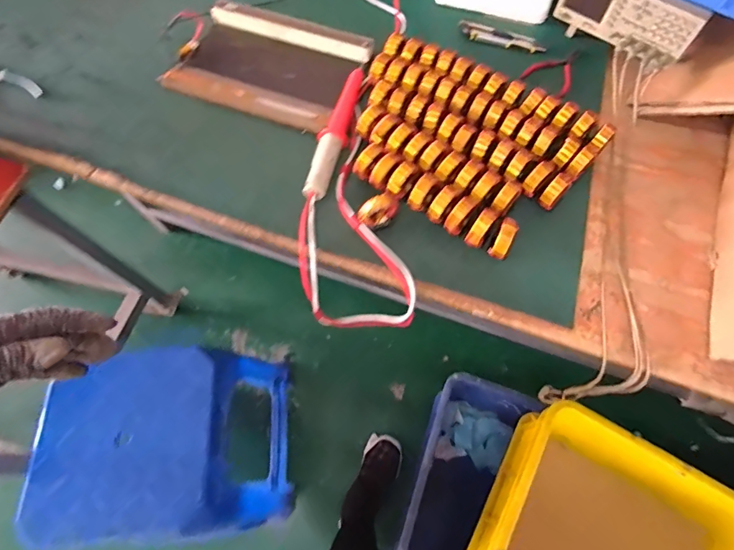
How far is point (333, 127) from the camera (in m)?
0.630
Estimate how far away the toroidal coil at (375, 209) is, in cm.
57.6
